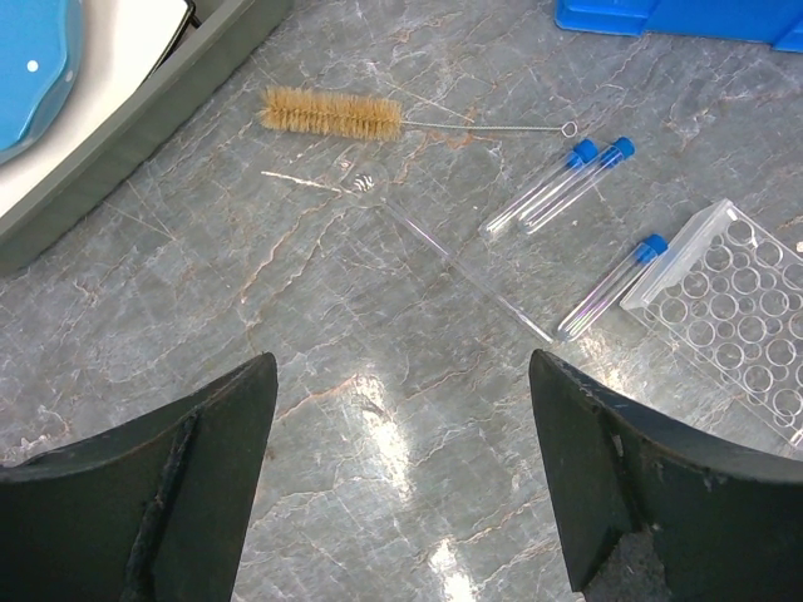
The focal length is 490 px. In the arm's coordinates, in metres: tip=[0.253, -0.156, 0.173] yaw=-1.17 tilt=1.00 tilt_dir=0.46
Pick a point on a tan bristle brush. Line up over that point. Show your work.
Tan bristle brush: at (330, 113)
Going straight down, the gripper lands at: (430, 363)
Gap right in the image ≈ -0.060 m
Gap up in the image ≈ 0.156 m
Image right, in the arm's axes = (cos(yaw), sin(yaw)) = (cos(-1.17), sin(-1.17)) = (0.390, -0.921)
Image up, in the arm's axes = (-sin(yaw), cos(yaw)) = (0.921, 0.390)
Move = gap right * image right + gap up * image up = -0.060 * (0.390, -0.921) + 0.156 * (0.921, 0.390) = (0.120, 0.116) m
Goal = tip + move = (0.253, -0.156) + (0.120, 0.116) = (0.373, -0.040) m
Distance to move = sqrt(0.120^2 + 0.116^2) = 0.167 m
Lined up before the move (within 0.02 m)? 0.167 >= 0.02, so no
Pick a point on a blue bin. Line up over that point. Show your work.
Blue bin: at (773, 21)
Going straight down, the gripper lands at: (430, 363)
Gap right in the image ≈ 0.203 m
Gap up in the image ≈ 0.196 m
Image right, in the arm's axes = (cos(yaw), sin(yaw)) = (cos(-1.17), sin(-1.17)) = (0.390, -0.921)
Image up, in the arm's axes = (-sin(yaw), cos(yaw)) = (0.921, 0.390)
Move = gap right * image right + gap up * image up = 0.203 * (0.390, -0.921) + 0.196 * (0.921, 0.390) = (0.260, -0.111) m
Goal = tip + move = (0.253, -0.156) + (0.260, -0.111) = (0.513, -0.267) m
Distance to move = sqrt(0.260^2 + (-0.111)^2) = 0.283 m
Lined up before the move (within 0.02 m)? 0.283 >= 0.02, so no
